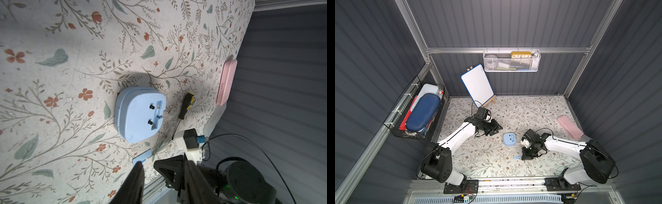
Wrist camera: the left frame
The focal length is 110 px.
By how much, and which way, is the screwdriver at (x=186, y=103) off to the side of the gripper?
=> Right by 67mm.
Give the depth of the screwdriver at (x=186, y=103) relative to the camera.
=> 335mm.
